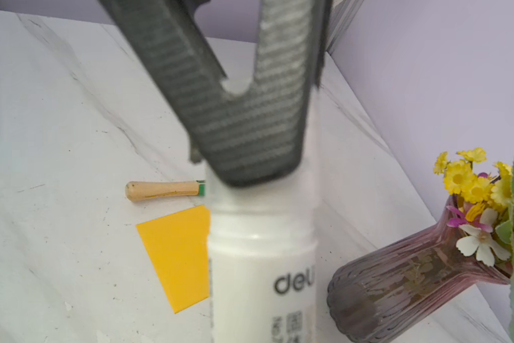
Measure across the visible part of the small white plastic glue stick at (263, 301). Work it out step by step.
Actual size ≈ 2.3 cm
Edge pixels: (211, 303), (315, 301)
Apparent size = √((315 − 211)² + (303 − 301)²) = 104 px
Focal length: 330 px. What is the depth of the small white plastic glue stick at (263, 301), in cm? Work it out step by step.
Distance from the camera = focal length × actual size ÷ apparent size = 330 × 2.3 ÷ 104 = 7.3 cm
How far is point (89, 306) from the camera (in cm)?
33.8
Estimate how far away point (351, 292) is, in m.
0.399
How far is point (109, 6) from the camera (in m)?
0.061
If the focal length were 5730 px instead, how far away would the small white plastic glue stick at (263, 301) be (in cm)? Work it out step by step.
Distance from the camera = focal length × actual size ÷ apparent size = 5730 × 2.3 ÷ 104 = 126.7 cm
